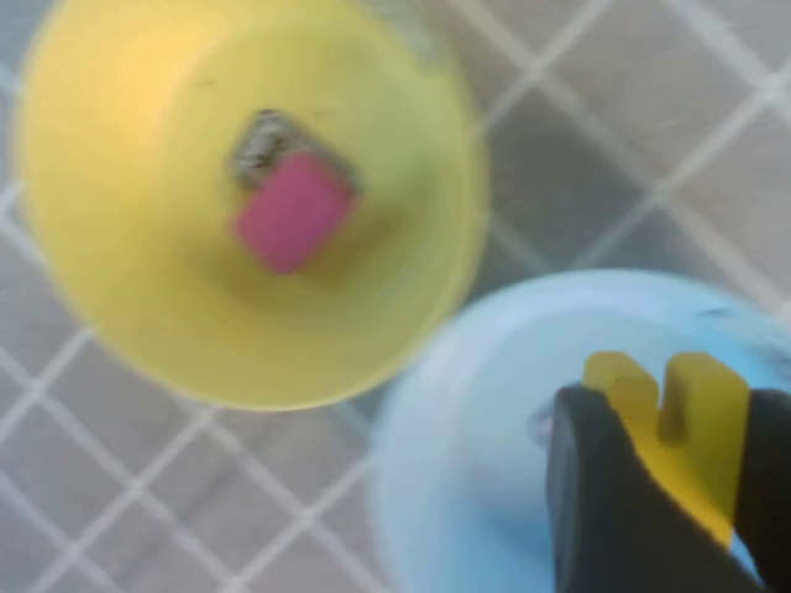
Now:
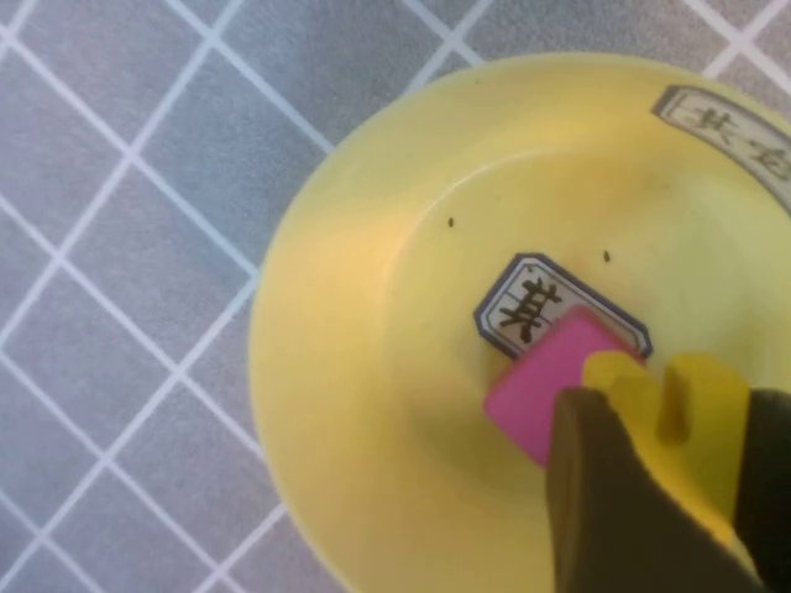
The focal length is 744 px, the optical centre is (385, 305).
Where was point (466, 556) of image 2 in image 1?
[209, 340]
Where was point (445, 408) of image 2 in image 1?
[208, 238]
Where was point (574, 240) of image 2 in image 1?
[299, 98]
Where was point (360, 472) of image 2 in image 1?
[124, 272]
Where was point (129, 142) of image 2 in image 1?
out of view
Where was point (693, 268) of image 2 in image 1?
[384, 121]
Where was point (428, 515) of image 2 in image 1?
[183, 312]
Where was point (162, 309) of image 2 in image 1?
out of view
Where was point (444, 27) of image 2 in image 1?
out of view
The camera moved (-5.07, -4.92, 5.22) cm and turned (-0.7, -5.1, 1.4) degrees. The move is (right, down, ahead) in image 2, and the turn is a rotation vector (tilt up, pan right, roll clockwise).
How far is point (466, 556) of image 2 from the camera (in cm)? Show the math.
Match in image 1: (209, 340)
Lens distortion: small
Corrected for the turn = (209, 340) rotated by (0.7, 5.1, -1.4) degrees = (279, 334)
Disparity in y = 334 - 556 = -222 px
Pixels from centre = 334 - 305 = 29 px
Depth = (focal length * move down - pixels from centre * move ahead) / disparity = (744 * (-4.92) - 29 * 5.22) / (-222) = (-3660.48 - 151.38) / (-222) = -3811.86 / (-222) = 17.2 cm
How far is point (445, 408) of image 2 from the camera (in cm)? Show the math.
Match in image 1: (208, 238)
Lens distortion: small
Corrected for the turn = (208, 238) rotated by (0.7, 5.1, -1.4) degrees = (275, 234)
Disparity in y = 234 - 408 = -174 px
Pixels from centre = 234 - 305 = -71 px
Depth = (focal length * move down - pixels from centre * move ahead) / disparity = (744 * (-4.92) - (-71) * 5.22) / (-174) = (-3660.48 - (-370.62)) / (-174) = -3289.86 / (-174) = 18.9 cm
